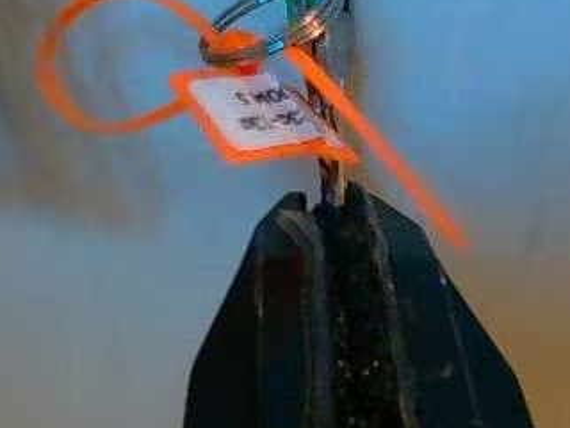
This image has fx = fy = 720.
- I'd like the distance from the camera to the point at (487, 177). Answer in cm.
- 12.4cm
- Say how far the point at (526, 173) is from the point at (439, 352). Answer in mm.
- 56mm
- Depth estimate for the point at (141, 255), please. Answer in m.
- 0.166m
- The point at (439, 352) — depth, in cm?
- 7.6cm
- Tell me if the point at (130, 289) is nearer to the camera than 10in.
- yes
